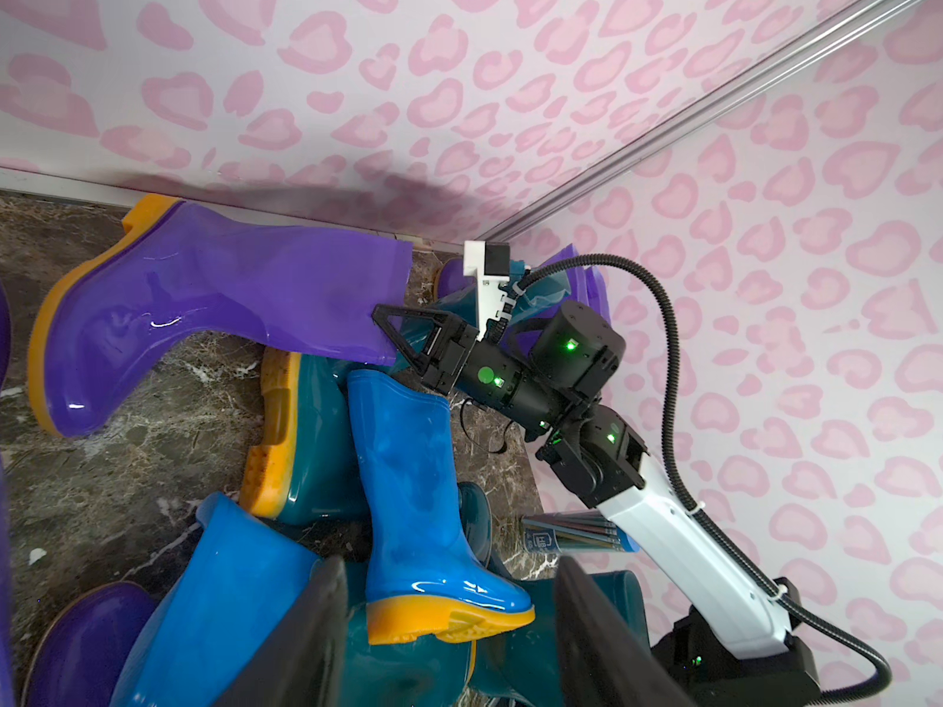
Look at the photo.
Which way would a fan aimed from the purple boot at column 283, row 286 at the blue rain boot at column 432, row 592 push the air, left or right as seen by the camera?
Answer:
right
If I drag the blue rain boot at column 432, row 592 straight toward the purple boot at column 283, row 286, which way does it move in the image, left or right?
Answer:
left
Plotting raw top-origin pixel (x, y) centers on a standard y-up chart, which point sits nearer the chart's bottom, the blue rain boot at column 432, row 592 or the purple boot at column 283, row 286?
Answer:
the purple boot
